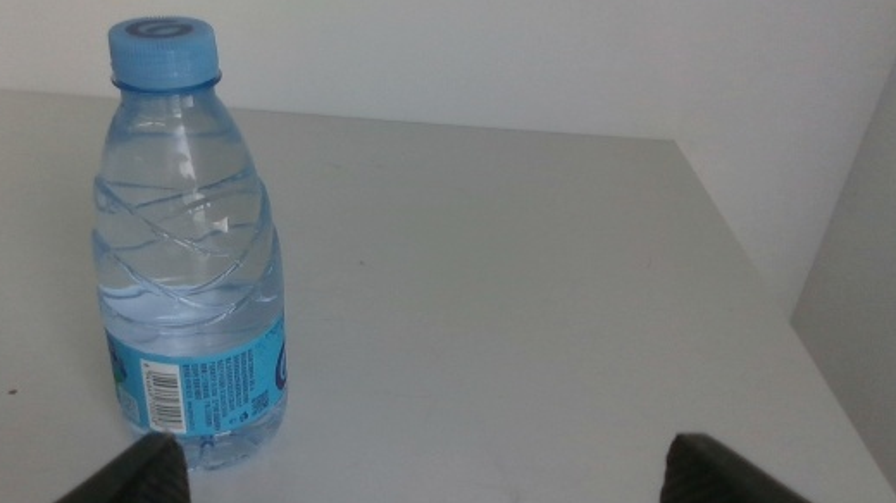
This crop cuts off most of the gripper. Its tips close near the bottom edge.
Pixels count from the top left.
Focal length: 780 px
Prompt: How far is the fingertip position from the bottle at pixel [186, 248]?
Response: Roughly 0.154 m.

